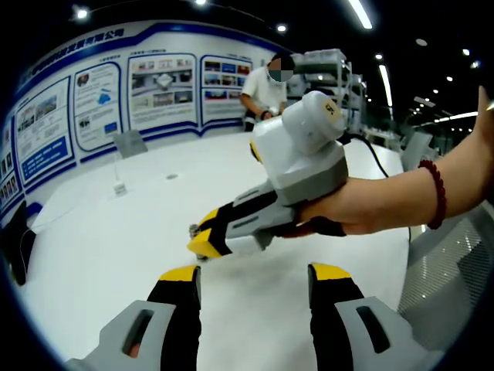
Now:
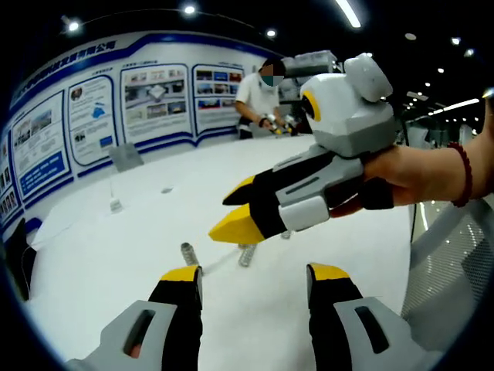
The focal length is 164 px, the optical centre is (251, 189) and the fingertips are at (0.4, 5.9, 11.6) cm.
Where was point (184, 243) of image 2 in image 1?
[192, 225]
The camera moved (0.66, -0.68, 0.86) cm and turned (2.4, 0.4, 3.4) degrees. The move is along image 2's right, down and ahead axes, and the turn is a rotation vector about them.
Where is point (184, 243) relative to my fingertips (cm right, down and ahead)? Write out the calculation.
Same point in image 1: (192, 225)
Lens distortion: small
Without the rotation = (192, 225) rotated by (-2.4, -0.4, -3.4) degrees = (193, 236)
Parallax in x = 193 - 184 = 9 px, too small to triangulate
Depth ≈ 17.7 cm
Right of the camera ≈ -8.0 cm
Down from the camera ≈ 6.5 cm
Offset = (right, down, depth) - fingertips = (-8.0, 6.5, 17.7) - (0.4, 5.9, 11.6) = (-8.4, 0.6, 6.1) cm
Would closing now pinch that exact spot? no
